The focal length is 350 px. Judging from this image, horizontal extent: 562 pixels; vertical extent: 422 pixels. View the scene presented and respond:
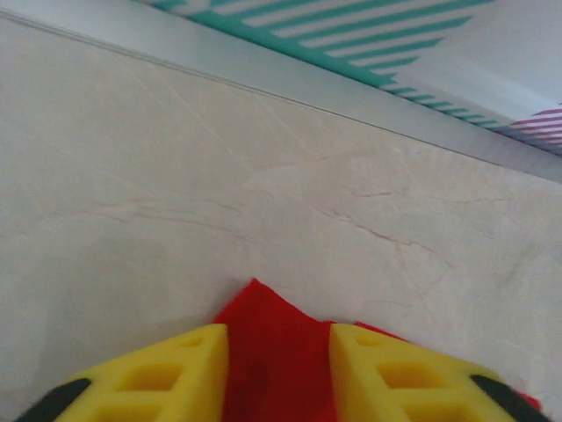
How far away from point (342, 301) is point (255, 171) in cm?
5.3

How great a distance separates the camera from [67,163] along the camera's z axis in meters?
0.09

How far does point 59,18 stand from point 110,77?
3.2 cm

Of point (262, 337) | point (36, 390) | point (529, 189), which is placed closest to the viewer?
point (36, 390)

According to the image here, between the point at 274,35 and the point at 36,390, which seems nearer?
the point at 36,390

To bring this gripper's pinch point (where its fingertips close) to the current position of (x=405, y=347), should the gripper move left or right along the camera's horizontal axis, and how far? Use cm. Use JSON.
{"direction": "right", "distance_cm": 2.7}

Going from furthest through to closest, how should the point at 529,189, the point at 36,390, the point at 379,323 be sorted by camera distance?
the point at 529,189, the point at 379,323, the point at 36,390

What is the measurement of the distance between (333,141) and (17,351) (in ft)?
0.36

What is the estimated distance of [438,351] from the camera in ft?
0.43

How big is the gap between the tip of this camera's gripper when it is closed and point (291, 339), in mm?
11

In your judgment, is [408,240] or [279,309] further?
[408,240]

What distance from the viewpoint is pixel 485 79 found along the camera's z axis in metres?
0.16

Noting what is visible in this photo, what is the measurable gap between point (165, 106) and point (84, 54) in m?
0.03

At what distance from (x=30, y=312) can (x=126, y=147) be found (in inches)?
1.87

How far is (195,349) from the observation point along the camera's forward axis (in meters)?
0.07

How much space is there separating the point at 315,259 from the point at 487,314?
8.9 cm

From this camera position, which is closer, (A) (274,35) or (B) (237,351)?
(B) (237,351)

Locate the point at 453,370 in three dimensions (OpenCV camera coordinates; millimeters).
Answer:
(34, 30, 65)

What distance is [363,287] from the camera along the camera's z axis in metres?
0.12

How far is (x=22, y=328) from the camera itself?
79mm

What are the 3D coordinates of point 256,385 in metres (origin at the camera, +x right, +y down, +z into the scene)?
(-0.005, 0.048, 0.095)

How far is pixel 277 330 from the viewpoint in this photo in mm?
101

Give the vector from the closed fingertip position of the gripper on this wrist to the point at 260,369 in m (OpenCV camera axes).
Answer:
(-0.005, 0.009, 0.004)

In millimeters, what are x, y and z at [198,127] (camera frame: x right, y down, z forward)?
(-24, -26, 106)

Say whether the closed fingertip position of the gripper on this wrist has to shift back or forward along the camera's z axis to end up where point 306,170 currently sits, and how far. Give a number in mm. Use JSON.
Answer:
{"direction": "forward", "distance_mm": 27}

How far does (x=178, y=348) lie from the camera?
0.247 ft

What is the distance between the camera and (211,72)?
0.13 meters
